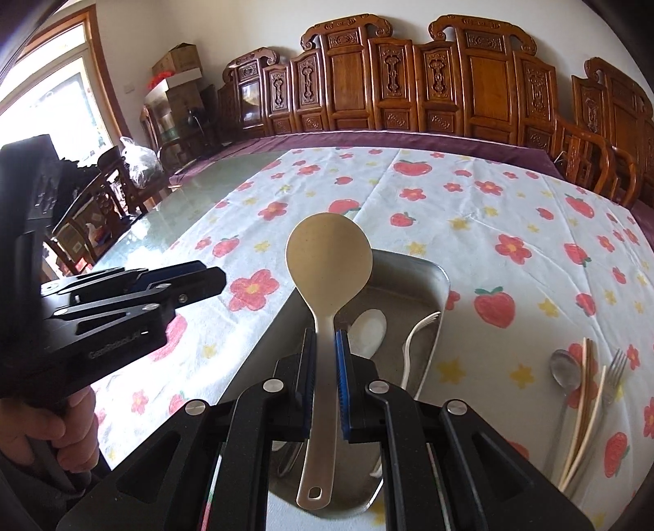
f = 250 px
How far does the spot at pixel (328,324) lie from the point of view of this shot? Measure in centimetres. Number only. 13.0
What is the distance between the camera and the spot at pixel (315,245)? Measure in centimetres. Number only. 15.1
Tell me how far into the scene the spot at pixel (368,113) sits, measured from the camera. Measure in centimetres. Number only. 105.7
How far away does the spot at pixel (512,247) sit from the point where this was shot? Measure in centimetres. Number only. 26.1
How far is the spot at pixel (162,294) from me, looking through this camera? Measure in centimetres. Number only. 10.5
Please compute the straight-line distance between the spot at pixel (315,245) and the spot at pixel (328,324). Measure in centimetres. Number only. 4.9
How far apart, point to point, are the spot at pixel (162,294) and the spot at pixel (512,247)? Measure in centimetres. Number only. 36.2
